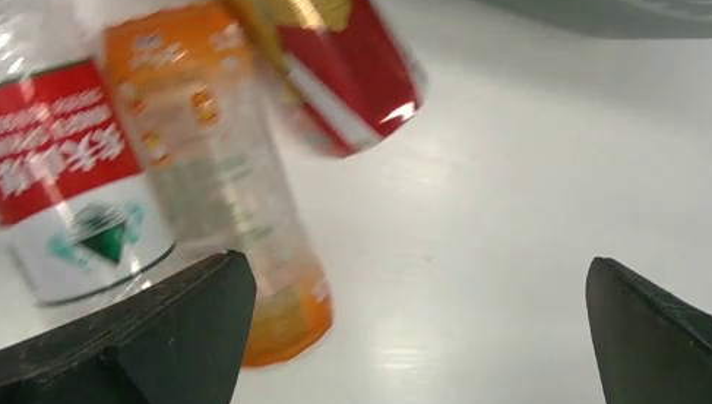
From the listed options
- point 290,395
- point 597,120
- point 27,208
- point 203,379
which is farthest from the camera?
point 597,120

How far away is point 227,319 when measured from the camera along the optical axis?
0.139 metres

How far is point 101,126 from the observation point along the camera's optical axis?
27.7 centimetres

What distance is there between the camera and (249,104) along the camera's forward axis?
30.3 centimetres

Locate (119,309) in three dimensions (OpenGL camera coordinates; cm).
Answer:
(-3.9, -1.8, -11.0)

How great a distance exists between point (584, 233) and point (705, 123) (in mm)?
186

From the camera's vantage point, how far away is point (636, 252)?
1.771 ft

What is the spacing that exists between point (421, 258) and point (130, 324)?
33.8 cm

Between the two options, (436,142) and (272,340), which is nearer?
(272,340)

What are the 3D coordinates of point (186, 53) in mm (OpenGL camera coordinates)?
(-72, 64, -282)

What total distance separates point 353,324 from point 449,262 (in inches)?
3.23

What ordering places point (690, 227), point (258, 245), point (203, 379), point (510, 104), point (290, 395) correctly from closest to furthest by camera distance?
point (203, 379)
point (258, 245)
point (290, 395)
point (510, 104)
point (690, 227)

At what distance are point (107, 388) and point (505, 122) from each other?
1.289 ft

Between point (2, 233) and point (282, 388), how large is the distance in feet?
0.603

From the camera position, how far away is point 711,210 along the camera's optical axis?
0.588 meters

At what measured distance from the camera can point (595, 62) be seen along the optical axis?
48.6 cm

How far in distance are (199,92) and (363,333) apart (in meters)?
0.199

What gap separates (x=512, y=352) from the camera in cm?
48.2

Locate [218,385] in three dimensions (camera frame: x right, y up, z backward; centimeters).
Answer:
(-2.8, -3.8, -13.4)

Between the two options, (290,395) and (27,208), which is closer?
(27,208)

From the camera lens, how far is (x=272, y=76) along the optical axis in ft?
1.083

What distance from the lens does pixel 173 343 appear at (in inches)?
4.39

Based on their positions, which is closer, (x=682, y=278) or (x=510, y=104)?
(x=510, y=104)
